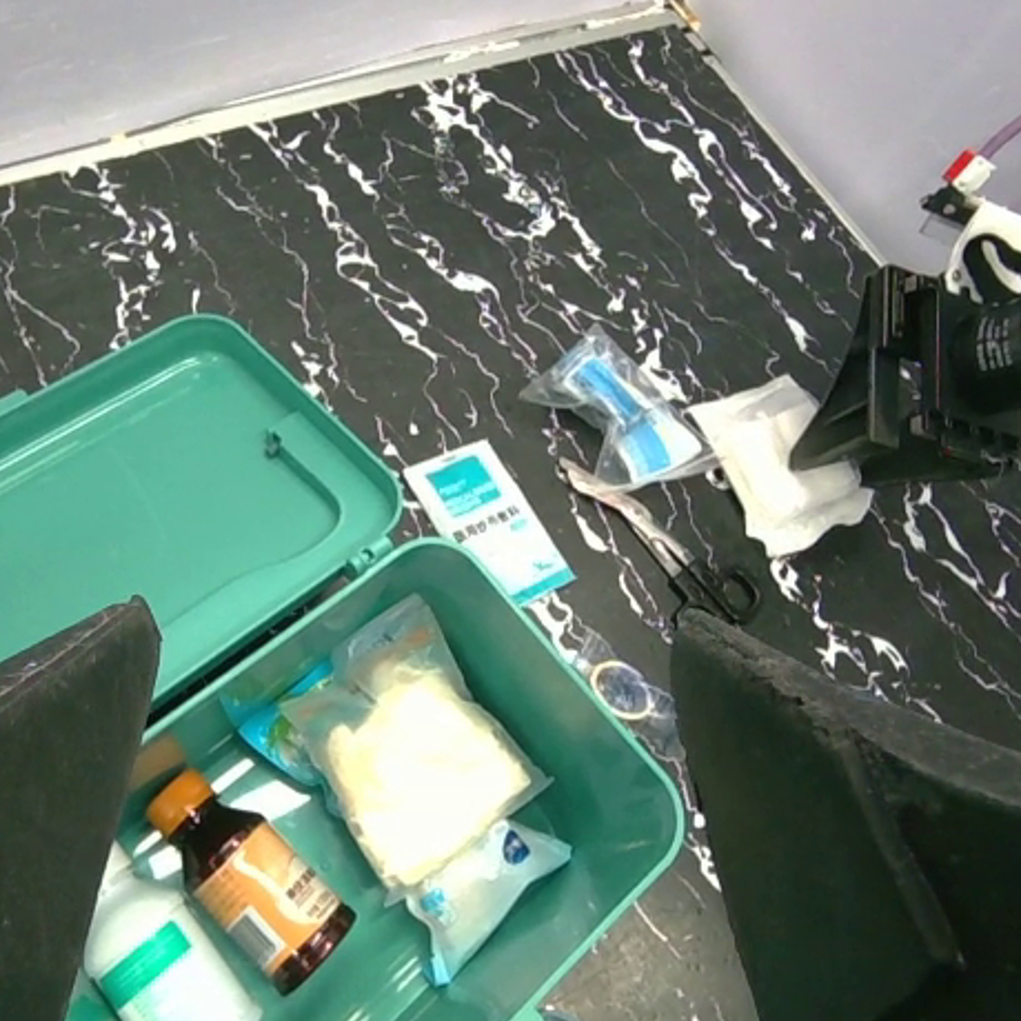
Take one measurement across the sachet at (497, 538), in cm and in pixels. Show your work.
True size ~ 9.7 cm
Edges: (444, 456), (535, 595)
Size in pixels = sqrt((535 - 444)**2 + (595 - 456)**2) = 166 px
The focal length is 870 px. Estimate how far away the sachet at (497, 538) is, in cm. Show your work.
Depth = focal length * true size / size in pixels = 870 * 9.7 / 166 = 50.8 cm
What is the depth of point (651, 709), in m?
0.461
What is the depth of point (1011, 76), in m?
0.586
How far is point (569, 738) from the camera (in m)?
0.369
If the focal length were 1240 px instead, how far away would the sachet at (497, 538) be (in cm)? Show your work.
Depth = focal length * true size / size in pixels = 1240 * 9.7 / 166 = 72.5 cm
